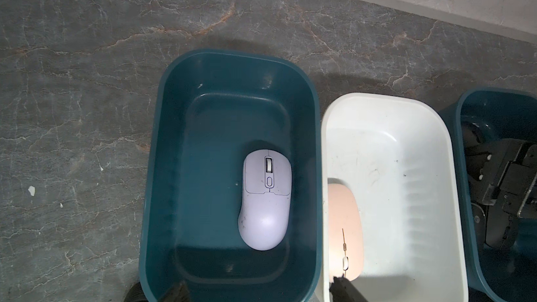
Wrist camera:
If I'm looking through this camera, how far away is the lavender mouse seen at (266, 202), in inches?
Maybe 9.4in.
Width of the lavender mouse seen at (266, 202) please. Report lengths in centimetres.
Around 5.4cm, I'd say.
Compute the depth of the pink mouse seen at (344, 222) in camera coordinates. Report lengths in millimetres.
That's 260mm.
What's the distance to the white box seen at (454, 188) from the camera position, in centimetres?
Depth: 24.5cm.
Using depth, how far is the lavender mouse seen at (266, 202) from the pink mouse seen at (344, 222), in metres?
It comes to 0.099m.
